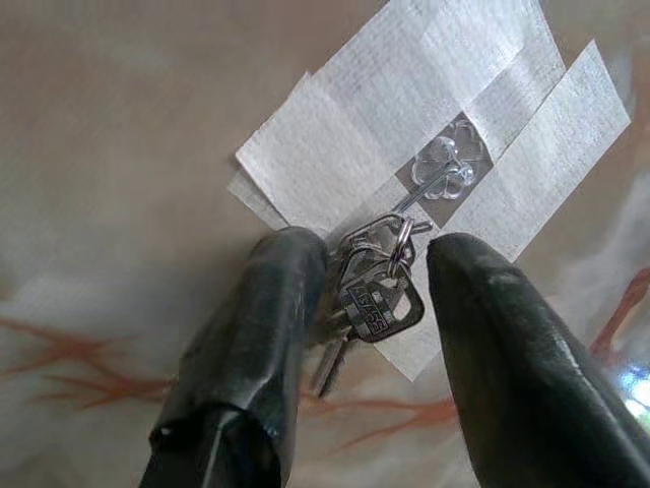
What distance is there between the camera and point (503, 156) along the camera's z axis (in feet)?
0.41

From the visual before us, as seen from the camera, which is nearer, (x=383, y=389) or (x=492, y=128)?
(x=492, y=128)

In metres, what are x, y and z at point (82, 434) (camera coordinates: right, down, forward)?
(-0.065, 0.054, 0.110)

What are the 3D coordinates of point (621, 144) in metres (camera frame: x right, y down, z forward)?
(0.100, -0.030, 0.138)

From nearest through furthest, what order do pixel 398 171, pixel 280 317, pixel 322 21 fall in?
pixel 280 317
pixel 322 21
pixel 398 171

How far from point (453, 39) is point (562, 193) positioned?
6.7cm

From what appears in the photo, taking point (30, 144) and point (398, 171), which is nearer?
point (30, 144)

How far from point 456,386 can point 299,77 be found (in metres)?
0.07

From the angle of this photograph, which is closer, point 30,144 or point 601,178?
point 30,144

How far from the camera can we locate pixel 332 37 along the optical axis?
0.10m

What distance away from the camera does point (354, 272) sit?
0.382 feet

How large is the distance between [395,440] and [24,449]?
0.387 feet

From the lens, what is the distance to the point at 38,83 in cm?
7.8

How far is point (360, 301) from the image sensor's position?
115 mm

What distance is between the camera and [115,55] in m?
0.08

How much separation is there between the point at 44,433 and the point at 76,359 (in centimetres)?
2.4

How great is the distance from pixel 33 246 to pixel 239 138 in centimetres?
5.0

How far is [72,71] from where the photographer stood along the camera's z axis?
0.260ft

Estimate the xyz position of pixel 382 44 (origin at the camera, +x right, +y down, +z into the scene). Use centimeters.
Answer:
(1.4, -4.6, 9.9)

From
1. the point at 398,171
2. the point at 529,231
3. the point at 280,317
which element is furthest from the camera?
the point at 529,231

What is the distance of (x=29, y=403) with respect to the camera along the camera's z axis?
10.2 centimetres

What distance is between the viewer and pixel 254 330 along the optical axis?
6.1 cm

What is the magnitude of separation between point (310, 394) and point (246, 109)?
0.09 m
